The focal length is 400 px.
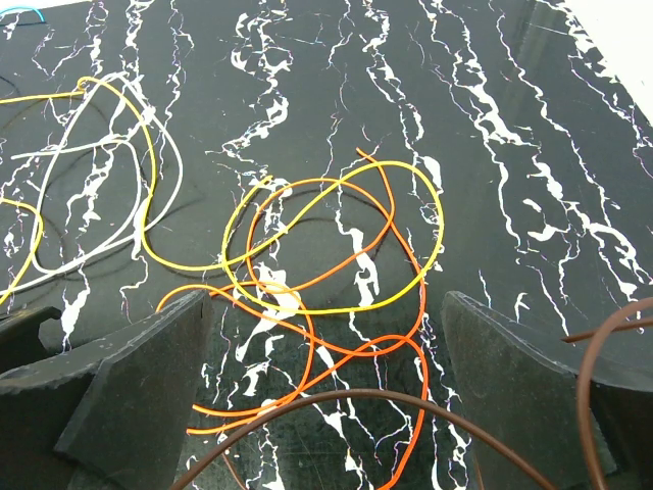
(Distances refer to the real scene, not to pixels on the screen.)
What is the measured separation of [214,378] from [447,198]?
0.568 feet

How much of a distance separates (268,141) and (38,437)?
0.826ft

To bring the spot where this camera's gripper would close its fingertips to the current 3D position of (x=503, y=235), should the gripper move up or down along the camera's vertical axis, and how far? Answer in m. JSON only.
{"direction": "up", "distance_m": 0.028}

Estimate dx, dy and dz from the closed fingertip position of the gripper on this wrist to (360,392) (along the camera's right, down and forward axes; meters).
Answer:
(0.017, 0.052, 0.050)

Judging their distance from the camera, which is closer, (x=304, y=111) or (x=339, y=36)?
(x=304, y=111)

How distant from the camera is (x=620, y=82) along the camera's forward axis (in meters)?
0.283

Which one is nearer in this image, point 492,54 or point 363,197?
point 363,197

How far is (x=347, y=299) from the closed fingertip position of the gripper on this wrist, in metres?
0.079

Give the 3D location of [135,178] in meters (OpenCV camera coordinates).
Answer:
(-0.140, -0.051, 0.285)

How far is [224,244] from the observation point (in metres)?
0.248

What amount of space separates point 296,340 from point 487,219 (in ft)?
0.440

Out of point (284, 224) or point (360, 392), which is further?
point (284, 224)

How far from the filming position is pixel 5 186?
0.294m

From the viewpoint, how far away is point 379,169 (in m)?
0.267

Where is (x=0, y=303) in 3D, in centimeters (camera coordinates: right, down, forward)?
(-20.6, 3.4, 24.6)

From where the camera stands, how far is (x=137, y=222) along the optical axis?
0.875 feet

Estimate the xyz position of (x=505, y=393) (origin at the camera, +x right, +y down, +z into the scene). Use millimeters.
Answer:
(42, 35, 95)

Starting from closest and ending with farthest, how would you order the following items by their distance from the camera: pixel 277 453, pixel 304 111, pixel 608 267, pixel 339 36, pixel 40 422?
pixel 40 422, pixel 277 453, pixel 608 267, pixel 304 111, pixel 339 36

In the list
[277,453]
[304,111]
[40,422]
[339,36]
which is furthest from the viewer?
[339,36]

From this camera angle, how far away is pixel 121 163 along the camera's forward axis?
29.3 cm

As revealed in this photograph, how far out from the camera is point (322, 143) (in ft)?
0.928

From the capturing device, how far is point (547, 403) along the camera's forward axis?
0.077 m

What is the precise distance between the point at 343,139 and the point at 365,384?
16.7cm

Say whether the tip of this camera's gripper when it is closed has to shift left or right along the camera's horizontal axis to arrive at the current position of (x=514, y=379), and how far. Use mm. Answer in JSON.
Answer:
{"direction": "right", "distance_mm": 44}

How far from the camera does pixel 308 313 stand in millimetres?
224

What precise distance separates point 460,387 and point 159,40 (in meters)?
0.386

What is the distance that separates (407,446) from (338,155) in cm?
18.4
